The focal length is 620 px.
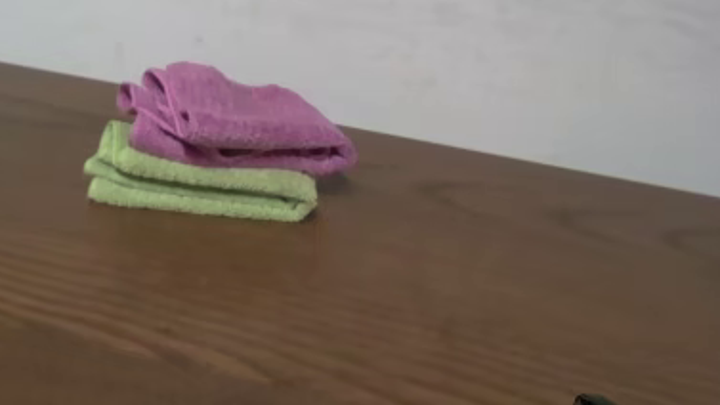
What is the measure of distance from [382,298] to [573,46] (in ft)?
1.150

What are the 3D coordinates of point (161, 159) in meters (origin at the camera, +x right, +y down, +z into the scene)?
(-0.136, -0.029, 0.410)

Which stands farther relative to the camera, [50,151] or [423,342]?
[50,151]

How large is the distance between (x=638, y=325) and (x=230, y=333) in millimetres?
270

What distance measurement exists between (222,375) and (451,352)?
0.443 ft

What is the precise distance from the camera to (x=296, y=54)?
628 millimetres

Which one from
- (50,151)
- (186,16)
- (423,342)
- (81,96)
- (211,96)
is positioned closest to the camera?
(423,342)

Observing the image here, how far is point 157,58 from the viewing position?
63.6 centimetres

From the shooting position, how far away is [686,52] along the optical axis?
2.015 ft

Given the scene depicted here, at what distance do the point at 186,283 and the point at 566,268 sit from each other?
0.276 m

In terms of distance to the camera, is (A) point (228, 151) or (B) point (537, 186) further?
(B) point (537, 186)

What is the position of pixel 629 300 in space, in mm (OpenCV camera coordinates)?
(183, 68, 457)

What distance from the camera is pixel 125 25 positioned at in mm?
622

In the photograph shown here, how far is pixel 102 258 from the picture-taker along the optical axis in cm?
37.4

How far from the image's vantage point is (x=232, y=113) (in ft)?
1.395

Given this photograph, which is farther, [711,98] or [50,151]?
[711,98]

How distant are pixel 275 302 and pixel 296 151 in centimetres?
12.6

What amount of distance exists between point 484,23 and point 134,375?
1.512 feet

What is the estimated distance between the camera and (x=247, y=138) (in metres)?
0.421

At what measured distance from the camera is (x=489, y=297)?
427 millimetres

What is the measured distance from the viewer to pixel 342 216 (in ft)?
1.567

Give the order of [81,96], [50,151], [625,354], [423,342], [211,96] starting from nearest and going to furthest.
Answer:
[423,342], [625,354], [211,96], [50,151], [81,96]

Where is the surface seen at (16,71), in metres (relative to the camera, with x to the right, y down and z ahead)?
(-0.351, -0.134, 0.591)
